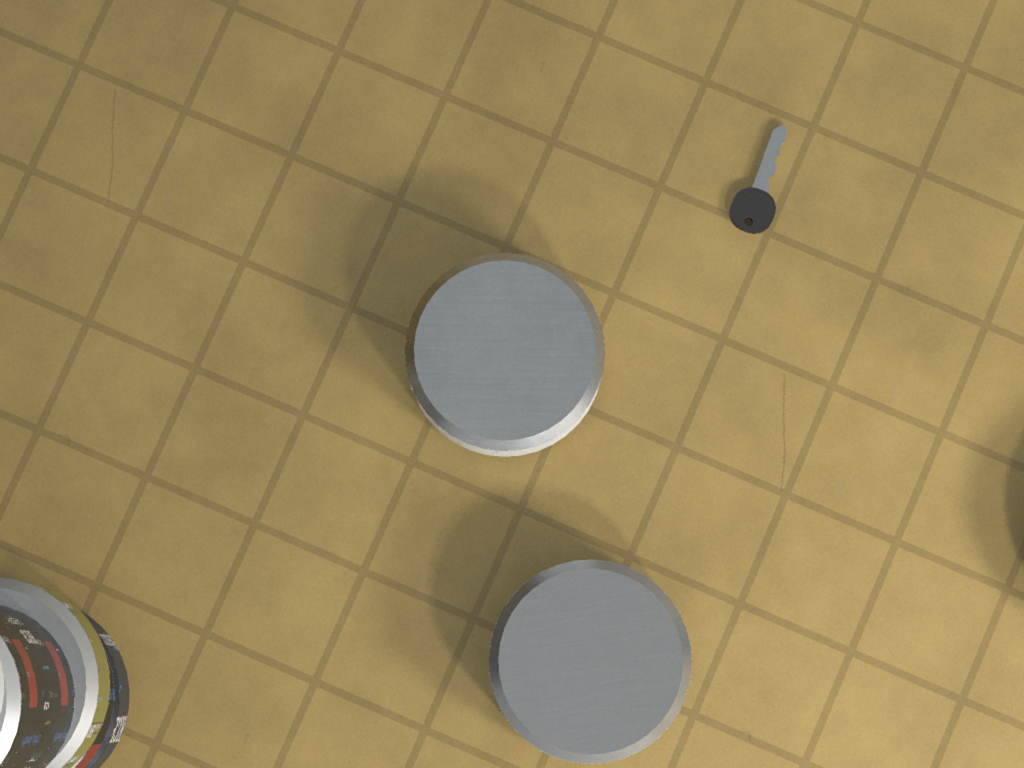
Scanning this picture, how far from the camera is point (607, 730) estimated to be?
100.2 centimetres

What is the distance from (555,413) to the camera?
3.340 feet

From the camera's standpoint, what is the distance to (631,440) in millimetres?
1052

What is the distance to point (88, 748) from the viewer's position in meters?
0.96

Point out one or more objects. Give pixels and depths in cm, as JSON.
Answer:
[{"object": "key", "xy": [758, 195], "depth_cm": 106.1}]

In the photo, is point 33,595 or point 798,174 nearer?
point 33,595

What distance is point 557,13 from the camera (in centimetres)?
107.5

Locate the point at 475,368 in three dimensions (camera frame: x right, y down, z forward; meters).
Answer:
(-0.015, -0.007, 1.020)

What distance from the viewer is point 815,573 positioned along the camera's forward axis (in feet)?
3.43

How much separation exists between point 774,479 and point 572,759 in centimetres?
15.2

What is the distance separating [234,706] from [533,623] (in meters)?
0.14

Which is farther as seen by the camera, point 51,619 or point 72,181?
point 72,181

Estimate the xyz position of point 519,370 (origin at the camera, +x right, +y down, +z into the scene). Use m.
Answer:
(0.003, -0.006, 1.020)

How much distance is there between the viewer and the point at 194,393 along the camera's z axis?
105.5 cm

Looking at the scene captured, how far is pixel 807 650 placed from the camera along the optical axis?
1040 mm

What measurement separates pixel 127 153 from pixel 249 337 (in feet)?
0.33

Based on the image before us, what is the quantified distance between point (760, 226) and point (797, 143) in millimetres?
42
